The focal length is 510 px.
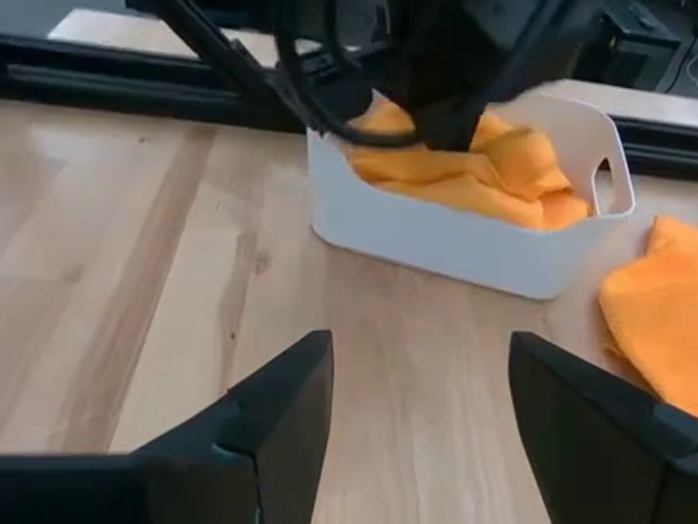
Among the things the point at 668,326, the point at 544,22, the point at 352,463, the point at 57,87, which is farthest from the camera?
the point at 57,87

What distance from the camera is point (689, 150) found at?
0.473 metres

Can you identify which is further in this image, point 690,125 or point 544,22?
point 690,125

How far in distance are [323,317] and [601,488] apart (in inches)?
9.19

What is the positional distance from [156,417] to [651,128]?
0.490m

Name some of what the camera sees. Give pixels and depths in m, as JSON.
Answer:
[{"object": "small white plastic bin", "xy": [500, 236], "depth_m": 0.293}]

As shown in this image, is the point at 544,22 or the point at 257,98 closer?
the point at 544,22

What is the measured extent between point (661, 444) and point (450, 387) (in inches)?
8.62

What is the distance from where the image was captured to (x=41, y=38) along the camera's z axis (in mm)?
435

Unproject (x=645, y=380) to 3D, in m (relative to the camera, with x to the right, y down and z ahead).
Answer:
(0.175, 0.070, 0.290)

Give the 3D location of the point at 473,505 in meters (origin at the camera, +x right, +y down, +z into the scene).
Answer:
(0.058, 0.112, 0.231)

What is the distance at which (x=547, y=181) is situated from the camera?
1.026ft

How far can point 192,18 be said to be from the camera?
36.6cm

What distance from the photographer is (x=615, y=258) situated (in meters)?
0.367

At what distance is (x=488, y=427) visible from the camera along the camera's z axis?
0.851 feet

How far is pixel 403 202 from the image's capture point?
292 millimetres

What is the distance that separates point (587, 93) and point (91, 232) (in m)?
0.510

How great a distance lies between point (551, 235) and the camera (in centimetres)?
28.5
